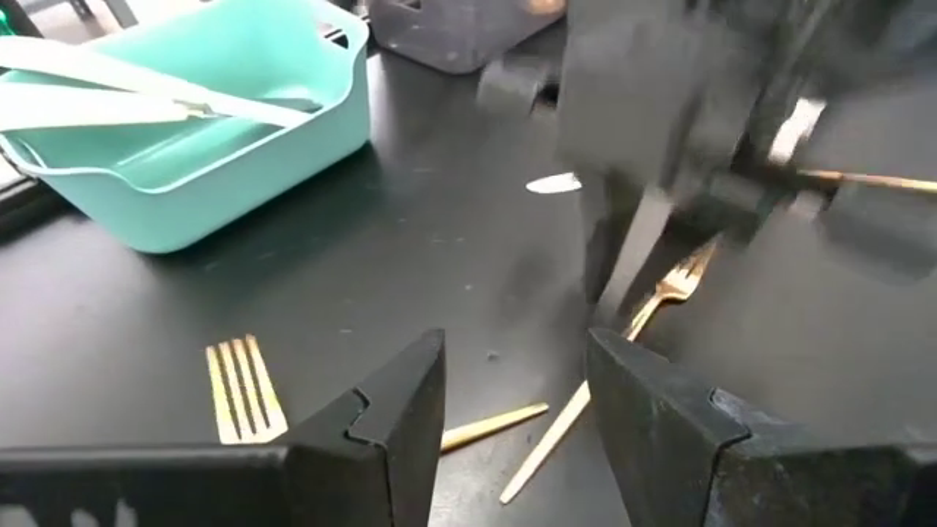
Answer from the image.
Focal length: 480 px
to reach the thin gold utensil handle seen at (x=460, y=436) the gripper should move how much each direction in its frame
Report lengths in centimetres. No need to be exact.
Left: 2 centimeters, down: 9 centimeters, forward: 8 centimeters.

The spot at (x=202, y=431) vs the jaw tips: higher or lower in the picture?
Lower.

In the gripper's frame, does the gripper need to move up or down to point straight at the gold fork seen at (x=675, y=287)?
Down.

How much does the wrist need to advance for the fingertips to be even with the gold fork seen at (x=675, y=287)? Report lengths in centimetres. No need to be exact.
14 centimeters.

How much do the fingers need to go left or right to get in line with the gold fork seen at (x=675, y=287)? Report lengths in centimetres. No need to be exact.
Right: 10 centimeters.

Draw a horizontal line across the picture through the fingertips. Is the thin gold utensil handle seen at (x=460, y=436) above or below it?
Below.

